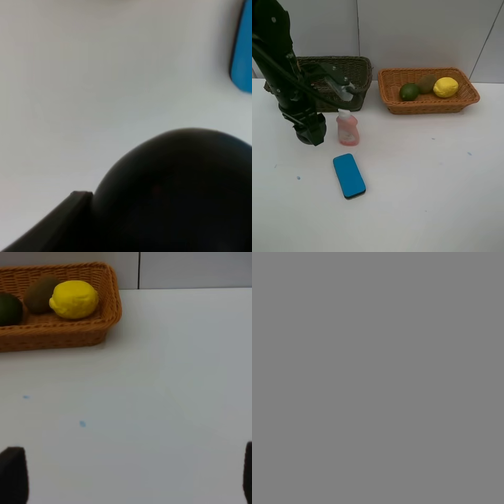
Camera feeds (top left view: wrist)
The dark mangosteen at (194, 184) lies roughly 1.7in from the fingertips.
